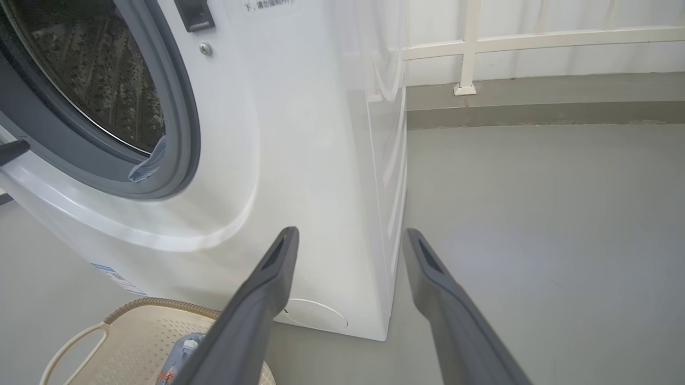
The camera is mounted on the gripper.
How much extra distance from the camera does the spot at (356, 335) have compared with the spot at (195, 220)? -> 7.7 cm
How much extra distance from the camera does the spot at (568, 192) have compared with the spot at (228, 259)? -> 23.1 cm
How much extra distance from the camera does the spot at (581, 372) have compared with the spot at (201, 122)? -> 10.3 cm
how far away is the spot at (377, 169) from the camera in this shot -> 23.1 cm
